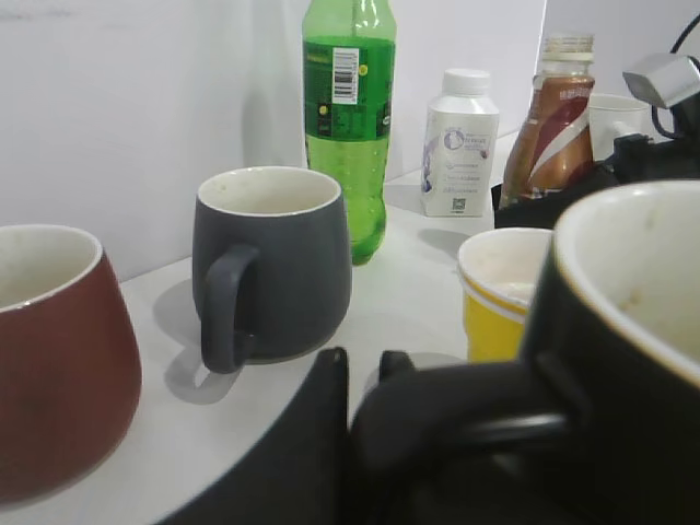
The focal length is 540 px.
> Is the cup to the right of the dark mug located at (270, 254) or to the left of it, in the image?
left
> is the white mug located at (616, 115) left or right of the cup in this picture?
right
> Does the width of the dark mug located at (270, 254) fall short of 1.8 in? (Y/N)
N
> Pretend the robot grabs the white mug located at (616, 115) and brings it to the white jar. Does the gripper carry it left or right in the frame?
left
